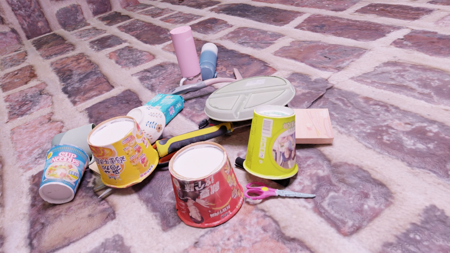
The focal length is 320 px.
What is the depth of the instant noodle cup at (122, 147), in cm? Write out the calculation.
Edge pixels: (111, 118), (135, 184)
Actual size ~ 15.6 cm
Size in pixels = sqrt((135 - 111)**2 + (184 - 118)**2) = 70 px
Distance = focal length * actual size / size in pixels = 320 * 15.6 / 70 = 71.3 cm
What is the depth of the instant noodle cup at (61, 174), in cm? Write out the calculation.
Edge pixels: (71, 144), (57, 203)
Actual size ~ 13.8 cm
Size in pixels = sqrt((71 - 57)**2 + (203 - 144)**2) = 61 px
Distance = focal length * actual size / size in pixels = 320 * 13.8 / 61 = 72.4 cm
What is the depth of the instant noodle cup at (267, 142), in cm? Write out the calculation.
Edge pixels: (270, 105), (270, 179)
Actual size ~ 14.8 cm
Size in pixels = 179 - 105 = 74 px
Distance = focal length * actual size / size in pixels = 320 * 14.8 / 74 = 64.0 cm
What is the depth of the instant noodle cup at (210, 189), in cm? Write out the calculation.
Edge pixels: (206, 141), (205, 227)
Actual size ~ 16.4 cm
Size in pixels = sqrt((206 - 205)**2 + (227 - 141)**2) = 86 px
Distance = focal length * actual size / size in pixels = 320 * 16.4 / 86 = 61.0 cm
